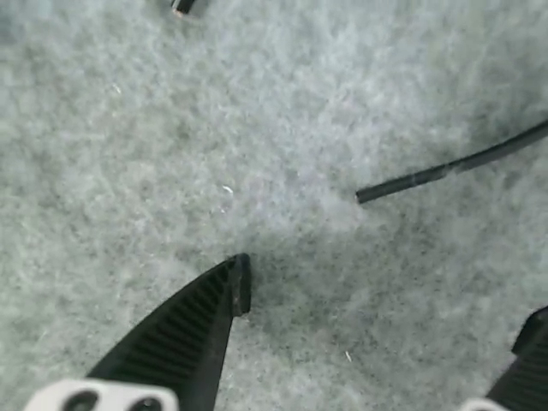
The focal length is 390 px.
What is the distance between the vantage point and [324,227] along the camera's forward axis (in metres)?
0.115

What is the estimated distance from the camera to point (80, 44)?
97 millimetres

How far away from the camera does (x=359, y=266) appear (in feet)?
0.393

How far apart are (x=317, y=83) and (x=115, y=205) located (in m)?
0.066

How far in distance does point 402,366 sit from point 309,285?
0.149ft

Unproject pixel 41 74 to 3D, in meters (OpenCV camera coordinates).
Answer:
(-0.061, -0.033, 0.098)

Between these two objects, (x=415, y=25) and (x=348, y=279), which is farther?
(x=348, y=279)

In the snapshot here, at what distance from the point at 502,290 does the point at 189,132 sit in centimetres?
10.9

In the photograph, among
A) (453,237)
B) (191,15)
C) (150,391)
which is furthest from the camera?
(453,237)

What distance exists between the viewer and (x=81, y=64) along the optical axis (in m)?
0.098

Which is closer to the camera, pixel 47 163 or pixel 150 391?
pixel 150 391

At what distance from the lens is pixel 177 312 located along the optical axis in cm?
9.6

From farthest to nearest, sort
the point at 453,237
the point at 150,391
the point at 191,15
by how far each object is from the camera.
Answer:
the point at 453,237, the point at 191,15, the point at 150,391

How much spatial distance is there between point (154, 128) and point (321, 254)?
6.0cm

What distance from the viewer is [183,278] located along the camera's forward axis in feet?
0.387

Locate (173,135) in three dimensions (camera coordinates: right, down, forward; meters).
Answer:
(-0.029, -0.019, 0.105)

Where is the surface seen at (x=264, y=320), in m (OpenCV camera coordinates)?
(-0.006, 0.037, 0.124)

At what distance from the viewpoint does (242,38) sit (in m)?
0.098

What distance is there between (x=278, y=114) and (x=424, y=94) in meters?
0.040

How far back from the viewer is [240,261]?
0.113m

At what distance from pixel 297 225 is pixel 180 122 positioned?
0.044 metres

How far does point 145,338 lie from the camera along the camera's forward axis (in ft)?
0.287
